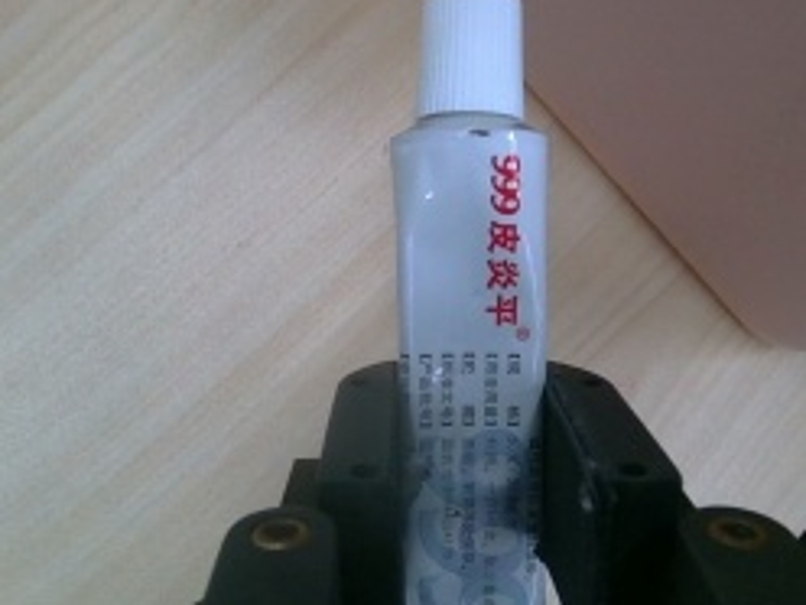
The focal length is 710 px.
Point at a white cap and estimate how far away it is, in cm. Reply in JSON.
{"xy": [492, 69], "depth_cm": 9.6}
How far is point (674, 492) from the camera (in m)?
0.076
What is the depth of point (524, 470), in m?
0.097
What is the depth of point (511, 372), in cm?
9.7
